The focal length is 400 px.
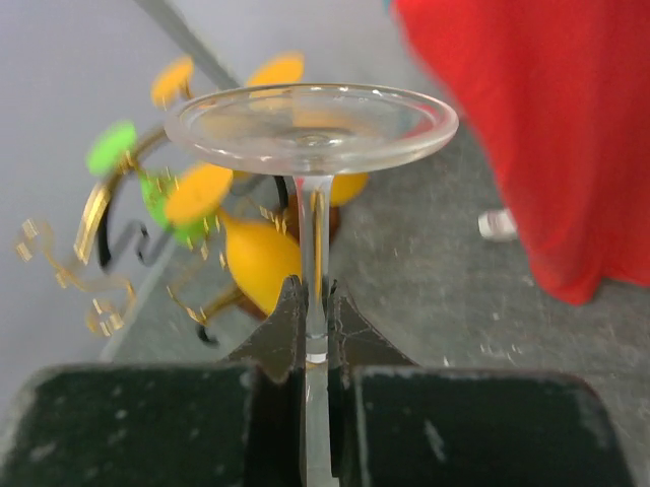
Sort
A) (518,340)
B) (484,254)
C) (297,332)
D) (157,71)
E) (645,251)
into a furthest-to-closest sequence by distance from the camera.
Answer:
(157,71) → (484,254) → (518,340) → (645,251) → (297,332)

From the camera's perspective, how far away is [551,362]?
393 mm

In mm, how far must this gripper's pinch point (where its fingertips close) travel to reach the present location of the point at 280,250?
268

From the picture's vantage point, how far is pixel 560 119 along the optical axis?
212mm

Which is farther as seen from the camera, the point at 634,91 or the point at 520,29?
the point at 634,91

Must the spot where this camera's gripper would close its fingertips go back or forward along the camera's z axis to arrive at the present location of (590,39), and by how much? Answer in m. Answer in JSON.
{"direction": "forward", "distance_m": 0.034}

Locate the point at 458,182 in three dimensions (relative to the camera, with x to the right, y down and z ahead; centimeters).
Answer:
(18.1, -8.5, 53.4)

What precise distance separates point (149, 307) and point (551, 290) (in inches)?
26.69

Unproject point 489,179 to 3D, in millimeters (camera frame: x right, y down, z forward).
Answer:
(214, -86, 514)

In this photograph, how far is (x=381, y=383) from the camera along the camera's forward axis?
0.033m

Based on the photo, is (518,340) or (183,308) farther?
(183,308)

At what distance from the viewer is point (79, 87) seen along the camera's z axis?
2.237 feet

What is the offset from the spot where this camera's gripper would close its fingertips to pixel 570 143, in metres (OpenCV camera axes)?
(0.141, -0.074, 0.074)

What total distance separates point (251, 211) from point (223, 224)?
348 mm

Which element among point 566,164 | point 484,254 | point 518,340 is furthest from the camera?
point 484,254

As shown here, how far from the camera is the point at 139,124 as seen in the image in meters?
0.771

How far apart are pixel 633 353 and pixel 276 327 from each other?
0.409 meters

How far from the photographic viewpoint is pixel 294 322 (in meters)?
0.100

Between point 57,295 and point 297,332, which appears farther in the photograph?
point 57,295

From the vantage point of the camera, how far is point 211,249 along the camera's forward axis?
29.20 inches

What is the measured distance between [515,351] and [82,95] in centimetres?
77.9

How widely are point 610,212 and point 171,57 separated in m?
0.796

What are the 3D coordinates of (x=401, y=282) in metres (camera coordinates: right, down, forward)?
(0.100, 0.049, 0.515)

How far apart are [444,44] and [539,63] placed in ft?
0.156

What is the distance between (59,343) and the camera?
0.762 metres

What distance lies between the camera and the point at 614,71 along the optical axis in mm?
199

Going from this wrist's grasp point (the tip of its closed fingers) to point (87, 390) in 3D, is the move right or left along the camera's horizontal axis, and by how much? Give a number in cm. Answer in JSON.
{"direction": "left", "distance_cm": 1.8}
